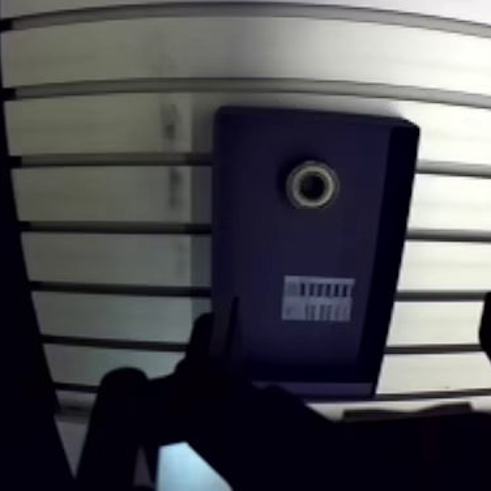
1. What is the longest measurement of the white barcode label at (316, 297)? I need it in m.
0.051 meters
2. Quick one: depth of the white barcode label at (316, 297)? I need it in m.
0.362 meters
